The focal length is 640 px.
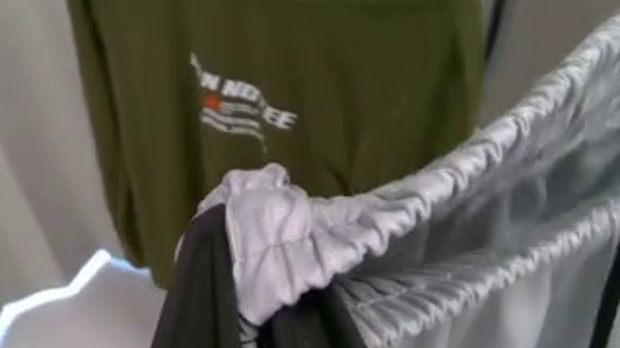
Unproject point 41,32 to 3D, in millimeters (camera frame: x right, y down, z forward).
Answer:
(-484, -261, 1111)

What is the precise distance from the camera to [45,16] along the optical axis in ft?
3.615

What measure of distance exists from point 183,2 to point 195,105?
0.113 meters

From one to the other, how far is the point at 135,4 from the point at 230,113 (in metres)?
0.141

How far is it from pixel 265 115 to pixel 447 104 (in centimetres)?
17.4

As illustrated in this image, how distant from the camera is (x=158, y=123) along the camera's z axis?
664mm

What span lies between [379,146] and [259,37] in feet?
0.498

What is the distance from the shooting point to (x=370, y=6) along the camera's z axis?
541mm

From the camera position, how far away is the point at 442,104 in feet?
1.902

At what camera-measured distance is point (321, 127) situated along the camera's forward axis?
2.096 feet

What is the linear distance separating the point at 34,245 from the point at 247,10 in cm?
98.7

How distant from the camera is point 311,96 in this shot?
0.617 metres

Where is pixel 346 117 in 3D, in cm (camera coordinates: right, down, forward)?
(3.1, -5.2, 62.2)

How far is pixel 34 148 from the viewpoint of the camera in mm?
1217

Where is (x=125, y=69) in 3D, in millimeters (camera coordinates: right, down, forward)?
(-185, -106, 629)

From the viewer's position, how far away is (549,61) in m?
1.699

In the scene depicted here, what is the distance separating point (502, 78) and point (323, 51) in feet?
4.360

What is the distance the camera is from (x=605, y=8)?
1.561m
